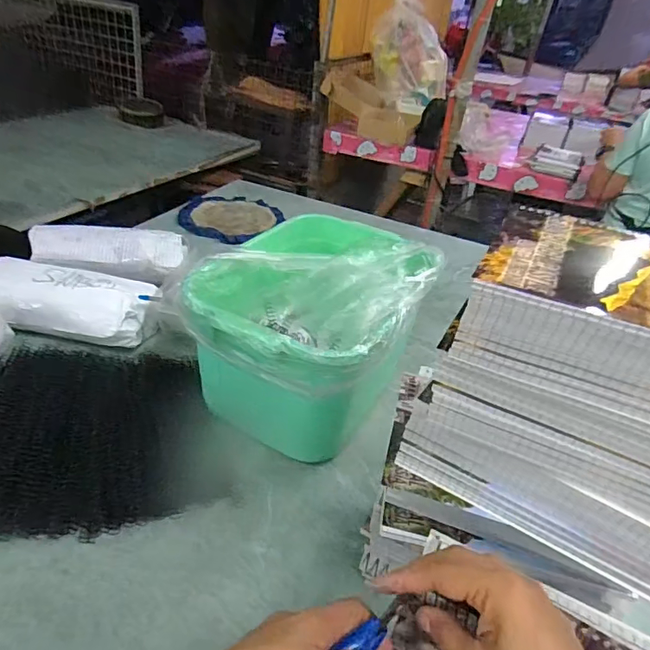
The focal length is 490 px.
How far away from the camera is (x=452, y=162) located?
213.2cm

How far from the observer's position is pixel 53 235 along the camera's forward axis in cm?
85.8

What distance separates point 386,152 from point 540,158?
25.07 inches

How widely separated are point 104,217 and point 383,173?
1258 millimetres

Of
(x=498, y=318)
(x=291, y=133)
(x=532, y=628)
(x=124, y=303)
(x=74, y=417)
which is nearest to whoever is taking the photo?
(x=532, y=628)

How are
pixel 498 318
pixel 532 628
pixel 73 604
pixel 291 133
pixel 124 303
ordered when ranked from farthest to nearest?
pixel 291 133 > pixel 124 303 > pixel 73 604 > pixel 498 318 > pixel 532 628

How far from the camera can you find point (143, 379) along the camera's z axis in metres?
0.631

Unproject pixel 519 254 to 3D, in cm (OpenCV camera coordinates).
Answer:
(12.9, -4.7, 33.1)

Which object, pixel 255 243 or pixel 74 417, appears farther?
pixel 255 243

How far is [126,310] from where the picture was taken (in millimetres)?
703

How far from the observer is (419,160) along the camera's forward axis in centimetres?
218.6

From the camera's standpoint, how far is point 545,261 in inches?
12.83

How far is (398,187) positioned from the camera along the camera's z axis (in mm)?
2296

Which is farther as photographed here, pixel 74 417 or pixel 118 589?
pixel 74 417

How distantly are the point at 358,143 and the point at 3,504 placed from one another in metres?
2.103

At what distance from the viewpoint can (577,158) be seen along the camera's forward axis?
80.11 inches

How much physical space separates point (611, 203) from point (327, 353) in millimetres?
1663

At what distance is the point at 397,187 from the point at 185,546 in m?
2.056

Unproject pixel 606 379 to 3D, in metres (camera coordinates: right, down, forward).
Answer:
(0.161, 0.031, 0.287)

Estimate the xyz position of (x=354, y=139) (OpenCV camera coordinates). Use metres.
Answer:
(0.136, -0.855, 2.272)

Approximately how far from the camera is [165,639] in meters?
0.432

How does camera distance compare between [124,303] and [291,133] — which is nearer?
[124,303]

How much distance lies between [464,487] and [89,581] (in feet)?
1.147
